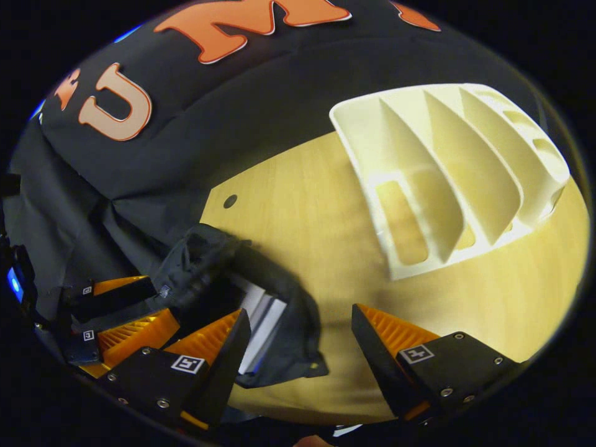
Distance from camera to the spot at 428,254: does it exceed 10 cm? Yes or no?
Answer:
yes
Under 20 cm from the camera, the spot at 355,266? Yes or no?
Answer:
no
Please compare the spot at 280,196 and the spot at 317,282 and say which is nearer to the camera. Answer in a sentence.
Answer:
That would be the spot at 317,282.
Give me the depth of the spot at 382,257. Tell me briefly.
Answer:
29.3 cm, roughly.
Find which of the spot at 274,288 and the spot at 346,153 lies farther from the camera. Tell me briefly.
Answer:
The spot at 346,153.
